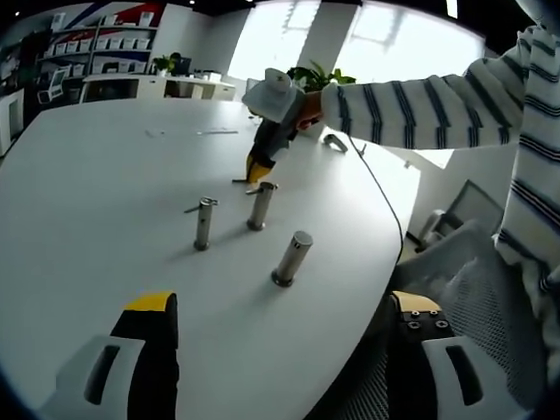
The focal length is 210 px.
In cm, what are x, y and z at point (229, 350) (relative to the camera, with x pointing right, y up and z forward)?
(-4.2, -11.8, 14.7)

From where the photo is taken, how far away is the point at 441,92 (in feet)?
0.597

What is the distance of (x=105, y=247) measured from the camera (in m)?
0.172

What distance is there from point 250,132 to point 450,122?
24.13 inches

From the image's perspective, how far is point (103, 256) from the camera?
0.534ft

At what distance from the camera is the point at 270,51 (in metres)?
2.933

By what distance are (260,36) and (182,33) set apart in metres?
2.269

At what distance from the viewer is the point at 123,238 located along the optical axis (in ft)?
0.632

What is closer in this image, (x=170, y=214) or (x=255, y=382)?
(x=255, y=382)

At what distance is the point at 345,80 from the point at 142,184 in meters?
0.868

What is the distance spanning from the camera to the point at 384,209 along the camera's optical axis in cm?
51.0

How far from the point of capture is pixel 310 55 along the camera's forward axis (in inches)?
93.95

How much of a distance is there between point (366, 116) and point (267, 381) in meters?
0.317

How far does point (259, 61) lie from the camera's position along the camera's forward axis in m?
3.123

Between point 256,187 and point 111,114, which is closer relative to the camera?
point 256,187

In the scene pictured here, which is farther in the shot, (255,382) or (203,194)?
(203,194)

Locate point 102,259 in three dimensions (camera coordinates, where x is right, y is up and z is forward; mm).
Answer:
(-185, -54, 160)

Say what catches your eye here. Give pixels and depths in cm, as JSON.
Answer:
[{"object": "striped sleeve", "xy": [424, 110], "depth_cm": 20.5}, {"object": "bare pin", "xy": [291, 258], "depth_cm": 20.4}]
